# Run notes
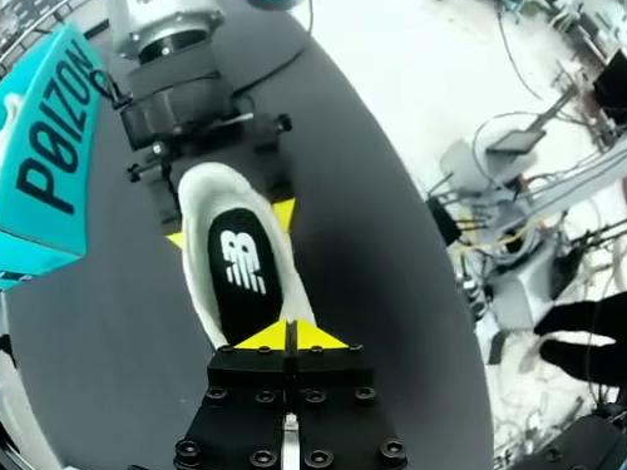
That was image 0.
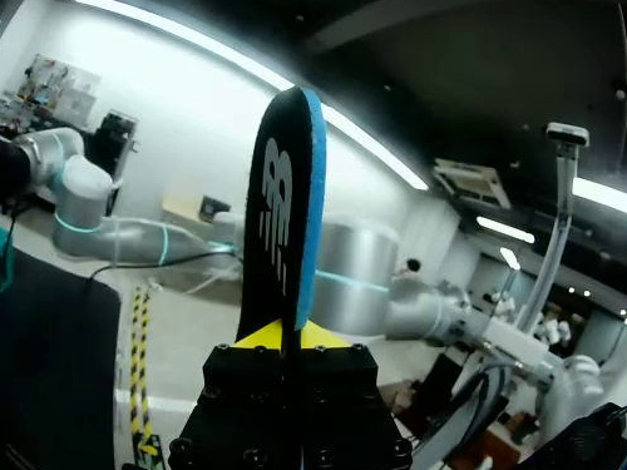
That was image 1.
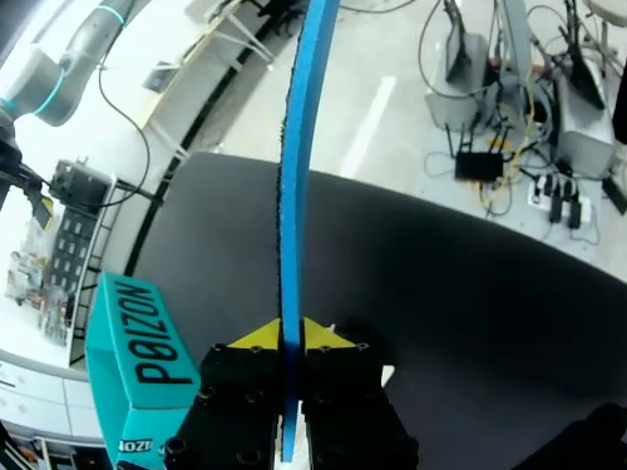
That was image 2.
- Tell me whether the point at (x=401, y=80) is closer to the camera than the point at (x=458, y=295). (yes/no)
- No
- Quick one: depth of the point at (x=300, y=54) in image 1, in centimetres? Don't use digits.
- Two hundred sixty centimetres
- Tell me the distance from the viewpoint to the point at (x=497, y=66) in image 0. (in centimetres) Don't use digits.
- One hundred forty-four centimetres
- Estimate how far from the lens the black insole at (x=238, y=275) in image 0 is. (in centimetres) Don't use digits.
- Twenty-two centimetres
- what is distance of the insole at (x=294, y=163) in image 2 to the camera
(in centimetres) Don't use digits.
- Eight centimetres
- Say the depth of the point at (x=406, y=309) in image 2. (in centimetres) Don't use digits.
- Twenty-six centimetres
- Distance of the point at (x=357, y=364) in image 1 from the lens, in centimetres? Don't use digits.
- Eight centimetres
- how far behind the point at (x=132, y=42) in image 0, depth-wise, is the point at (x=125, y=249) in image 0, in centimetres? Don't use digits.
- Fourteen centimetres
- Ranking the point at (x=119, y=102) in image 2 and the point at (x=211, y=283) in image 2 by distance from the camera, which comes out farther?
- The point at (x=119, y=102) in image 2
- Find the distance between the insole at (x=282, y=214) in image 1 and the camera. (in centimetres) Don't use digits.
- Twelve centimetres
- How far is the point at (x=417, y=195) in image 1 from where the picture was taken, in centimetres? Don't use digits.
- Four hundred sixty-two centimetres
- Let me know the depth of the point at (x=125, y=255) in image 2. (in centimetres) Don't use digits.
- Two hundred sixty centimetres
